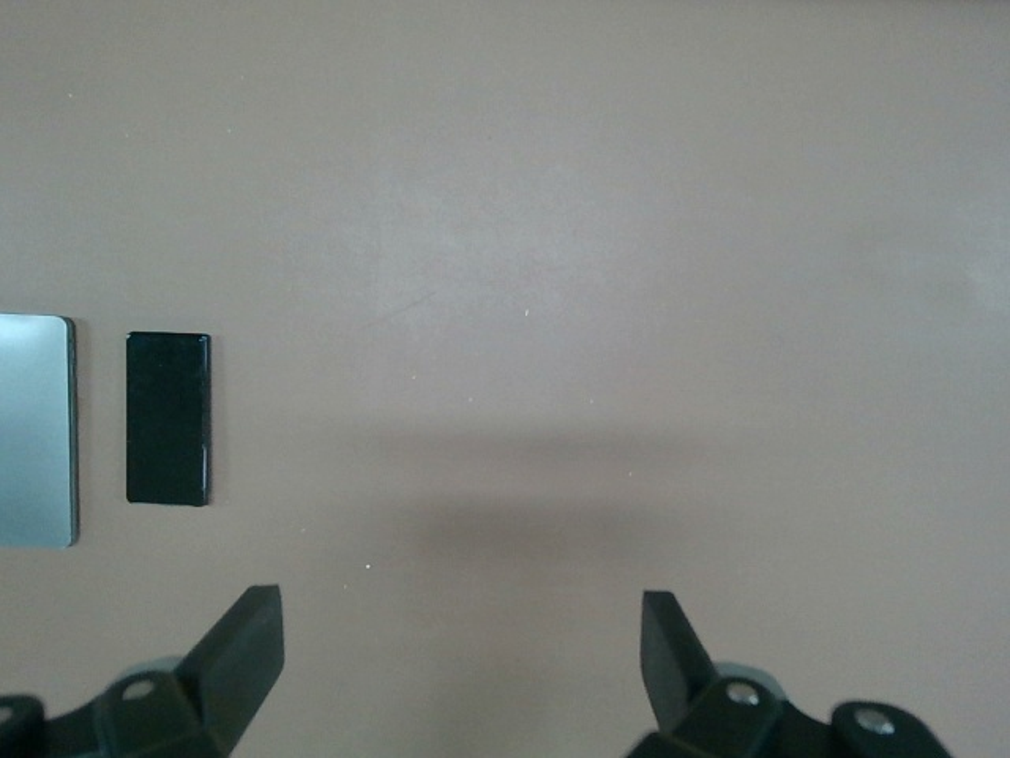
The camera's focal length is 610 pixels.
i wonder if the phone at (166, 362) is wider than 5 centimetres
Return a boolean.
True
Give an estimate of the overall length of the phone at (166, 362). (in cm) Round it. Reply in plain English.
That's around 15 centimetres.
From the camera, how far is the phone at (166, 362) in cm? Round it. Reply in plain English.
Looks like 54 centimetres.
